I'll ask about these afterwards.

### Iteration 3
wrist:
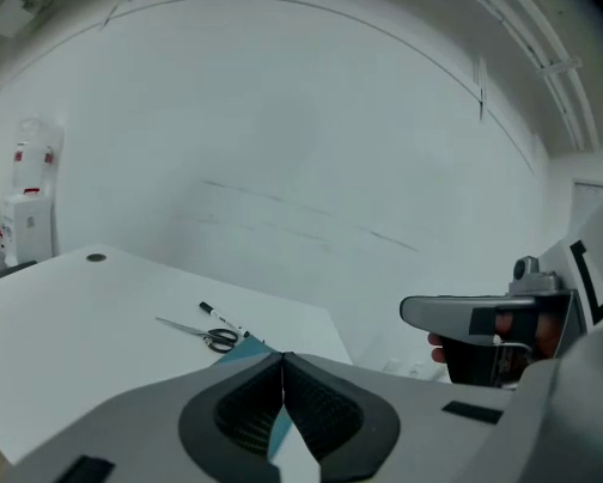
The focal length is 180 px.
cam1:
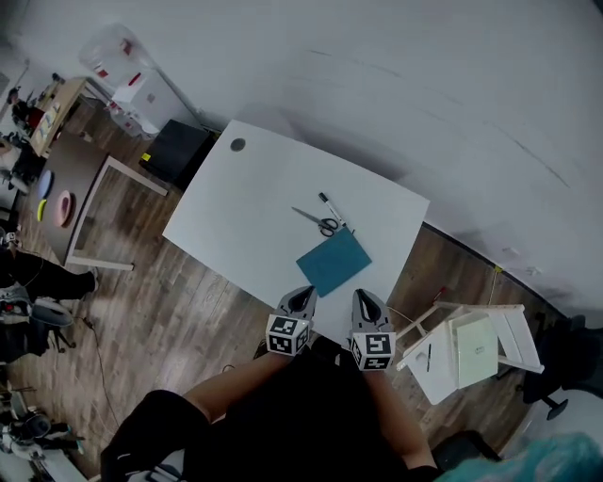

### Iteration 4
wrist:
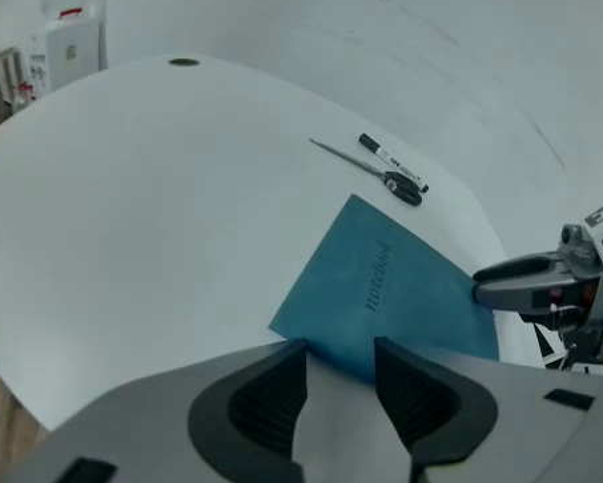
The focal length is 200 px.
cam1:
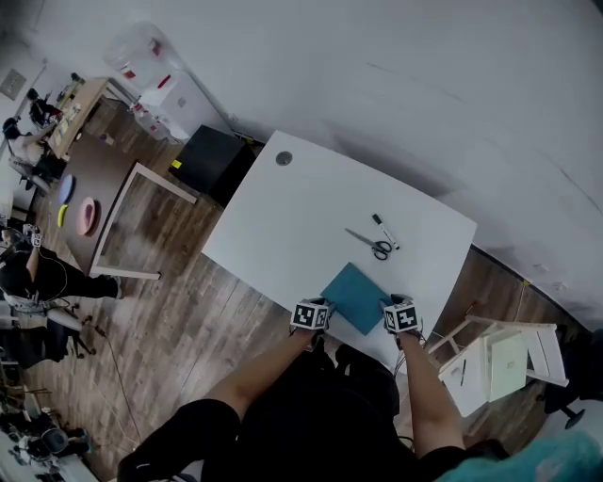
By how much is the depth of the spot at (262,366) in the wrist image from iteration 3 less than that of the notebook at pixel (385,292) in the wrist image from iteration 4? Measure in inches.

2.4in

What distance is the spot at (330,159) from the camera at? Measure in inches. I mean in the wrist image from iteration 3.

About 28.2in

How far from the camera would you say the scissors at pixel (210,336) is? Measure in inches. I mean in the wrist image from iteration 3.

About 11.5in

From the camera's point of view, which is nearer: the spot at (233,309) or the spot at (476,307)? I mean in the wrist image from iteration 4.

The spot at (233,309)

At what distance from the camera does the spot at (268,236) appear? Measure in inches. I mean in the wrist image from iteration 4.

About 6.1in

